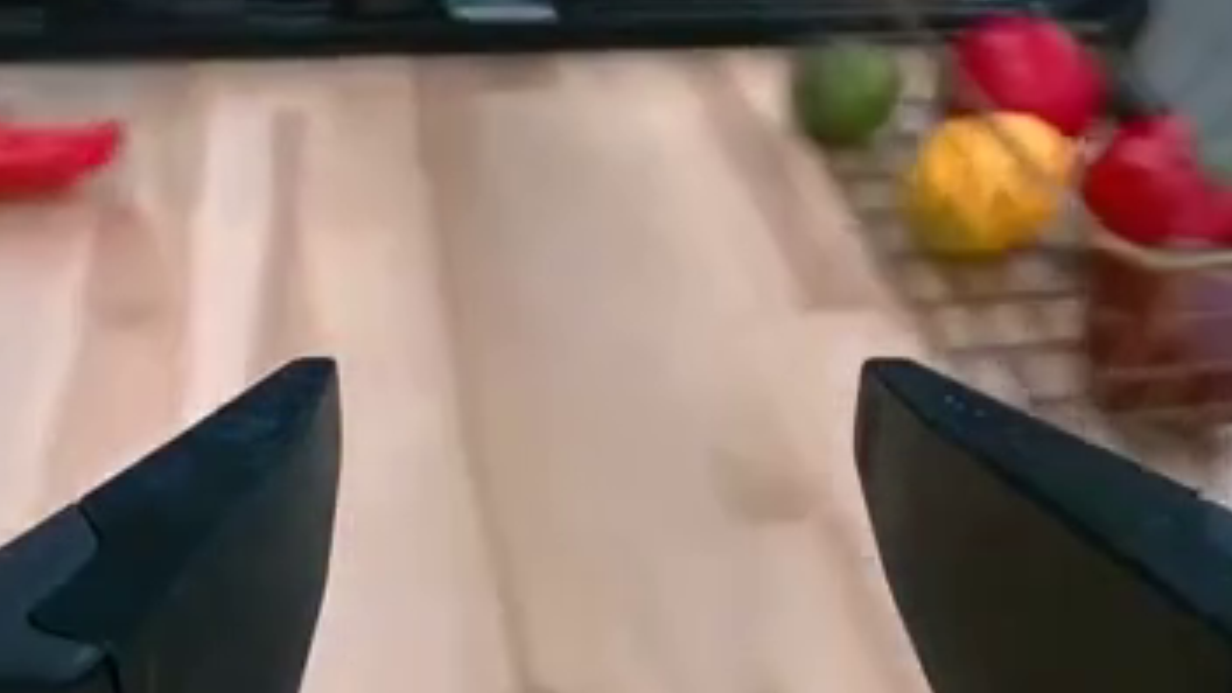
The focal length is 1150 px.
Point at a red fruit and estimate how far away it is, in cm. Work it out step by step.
Pixel: (1027, 64)
Opposite edges: (958, 52), (1104, 88)
Size in the image = sqrt((1104 - 958)^2 + (88 - 52)^2) = 150 px
Physical size: about 6.5 cm
Depth = focal length * physical size / size in the image = 1150 * 6.5 / 150 = 49.8 cm
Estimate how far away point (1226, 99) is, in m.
2.22
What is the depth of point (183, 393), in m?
0.40
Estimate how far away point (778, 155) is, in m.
0.54
